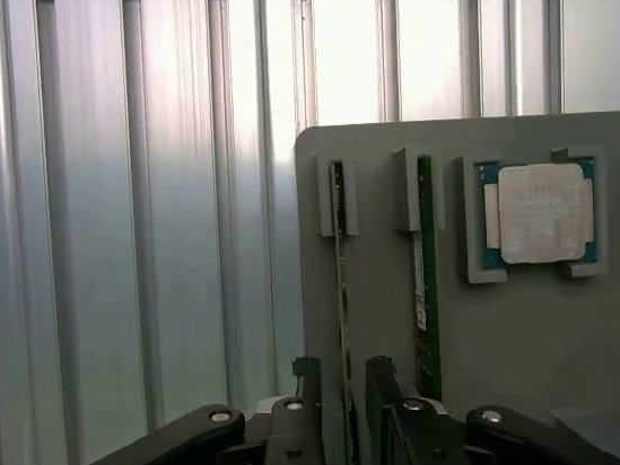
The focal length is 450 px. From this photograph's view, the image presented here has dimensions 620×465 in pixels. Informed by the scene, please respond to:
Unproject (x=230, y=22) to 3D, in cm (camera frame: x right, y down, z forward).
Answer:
(-3.7, -9.9, 20.9)

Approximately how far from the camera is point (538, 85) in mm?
212

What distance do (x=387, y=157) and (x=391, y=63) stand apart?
0.154 ft

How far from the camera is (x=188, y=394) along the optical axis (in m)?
0.215

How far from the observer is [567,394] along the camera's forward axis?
21.0cm

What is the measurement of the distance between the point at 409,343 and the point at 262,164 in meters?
0.109

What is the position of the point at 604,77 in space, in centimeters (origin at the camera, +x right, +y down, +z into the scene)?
(14.3, -7.5, 21.3)

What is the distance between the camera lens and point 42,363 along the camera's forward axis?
0.699ft

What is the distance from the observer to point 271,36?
21.0 cm

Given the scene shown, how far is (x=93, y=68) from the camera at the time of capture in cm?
20.9

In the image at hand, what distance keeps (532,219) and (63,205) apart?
0.706ft

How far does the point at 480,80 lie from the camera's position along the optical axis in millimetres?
212

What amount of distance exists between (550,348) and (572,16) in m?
0.160

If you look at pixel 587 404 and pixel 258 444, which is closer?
pixel 258 444

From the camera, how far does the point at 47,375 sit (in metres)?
0.213

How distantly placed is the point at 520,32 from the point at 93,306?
0.799 feet

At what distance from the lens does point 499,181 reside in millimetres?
192

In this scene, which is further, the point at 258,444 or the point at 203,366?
the point at 203,366

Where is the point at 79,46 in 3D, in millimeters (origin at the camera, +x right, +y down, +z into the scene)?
(-108, -87, 208)

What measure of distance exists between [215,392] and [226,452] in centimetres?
12.7
